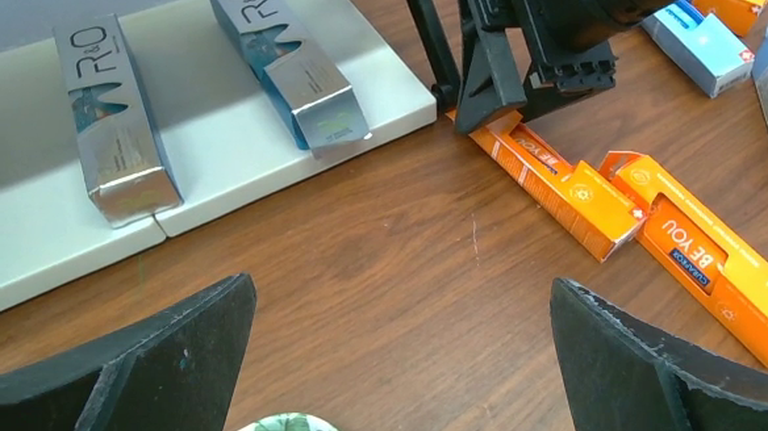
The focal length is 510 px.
- Going by the picture, should the metallic toothpaste box located at (129,183) be shifted right or left to make it more off-centre?
[1] right [2] left
- [2]
- If you guide a person sharing the camera's view toward the metallic toothpaste box located at (129,183) by clock directions, with 12 straight ahead, is it closer to 9 o'clock or 3 o'clock?
[1] 3 o'clock [2] 9 o'clock
- [2]
